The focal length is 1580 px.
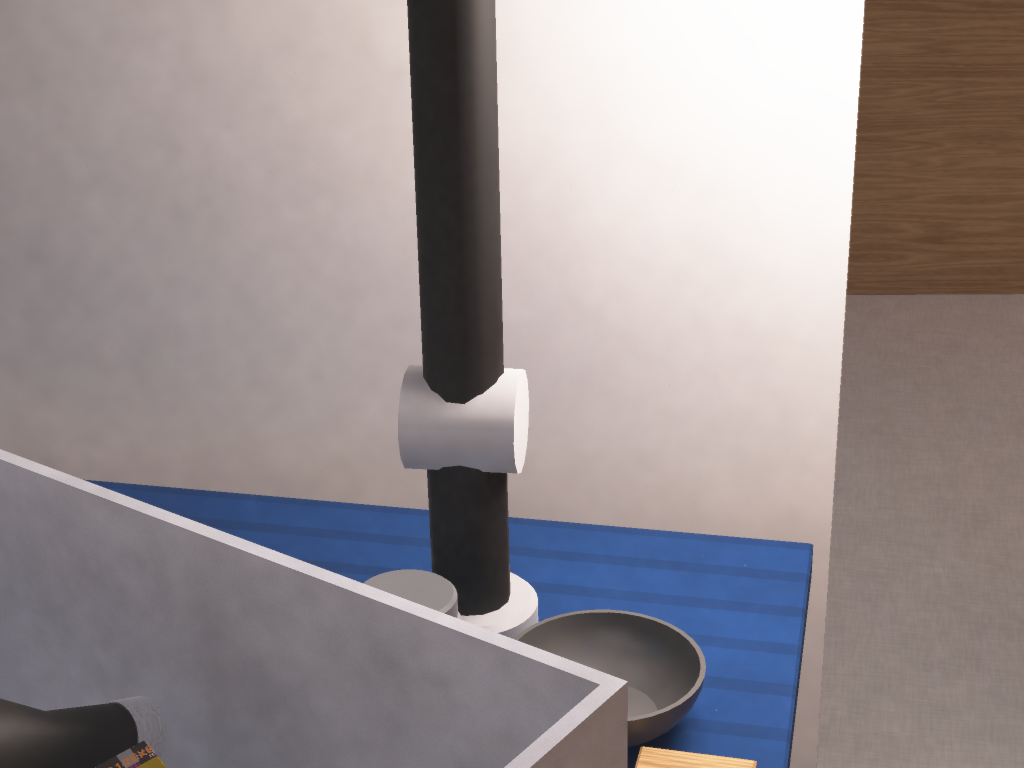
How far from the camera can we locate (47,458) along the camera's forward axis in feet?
4.406

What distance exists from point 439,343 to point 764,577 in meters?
0.309

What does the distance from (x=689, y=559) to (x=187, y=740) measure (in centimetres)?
45.0

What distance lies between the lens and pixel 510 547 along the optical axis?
1107mm

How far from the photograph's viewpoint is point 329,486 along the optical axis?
1.290 m

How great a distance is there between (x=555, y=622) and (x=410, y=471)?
0.346 metres

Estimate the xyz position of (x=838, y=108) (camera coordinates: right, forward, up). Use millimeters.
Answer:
(223, 1079, 188)

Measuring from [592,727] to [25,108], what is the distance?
0.851 metres

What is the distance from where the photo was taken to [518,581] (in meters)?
0.994

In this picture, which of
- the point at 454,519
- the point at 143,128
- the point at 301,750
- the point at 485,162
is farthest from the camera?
the point at 143,128

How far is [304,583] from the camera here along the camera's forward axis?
64.0 centimetres

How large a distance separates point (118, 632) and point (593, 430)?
1.793ft

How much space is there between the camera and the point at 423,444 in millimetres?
909

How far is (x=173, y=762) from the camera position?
74.3cm

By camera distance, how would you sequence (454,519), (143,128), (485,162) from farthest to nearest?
1. (143,128)
2. (454,519)
3. (485,162)

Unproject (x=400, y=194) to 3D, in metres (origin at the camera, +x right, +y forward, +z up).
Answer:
(-0.083, 1.176, 0.141)

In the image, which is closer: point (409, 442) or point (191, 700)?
point (191, 700)

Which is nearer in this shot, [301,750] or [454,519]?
[301,750]

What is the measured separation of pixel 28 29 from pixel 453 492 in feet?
1.766

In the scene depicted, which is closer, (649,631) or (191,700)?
(191,700)

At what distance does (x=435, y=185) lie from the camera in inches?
33.84

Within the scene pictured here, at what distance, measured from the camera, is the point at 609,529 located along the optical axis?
1.128 metres

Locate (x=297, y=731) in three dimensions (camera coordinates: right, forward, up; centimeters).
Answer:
(-9.2, 67.7, -14.9)
